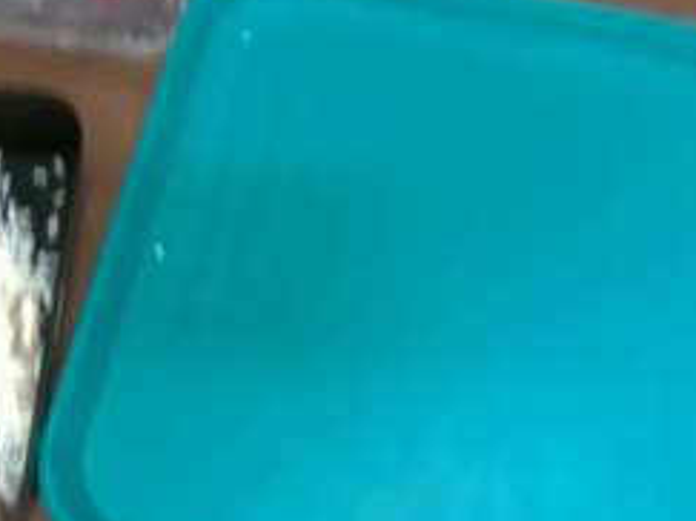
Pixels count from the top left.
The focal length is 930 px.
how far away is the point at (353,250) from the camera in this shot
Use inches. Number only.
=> 16.0
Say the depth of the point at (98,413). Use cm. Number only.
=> 36.8
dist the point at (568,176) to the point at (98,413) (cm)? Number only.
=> 23.1
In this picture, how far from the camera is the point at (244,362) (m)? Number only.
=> 0.382
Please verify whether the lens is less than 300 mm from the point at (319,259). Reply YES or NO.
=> NO
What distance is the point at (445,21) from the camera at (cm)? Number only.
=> 46.0
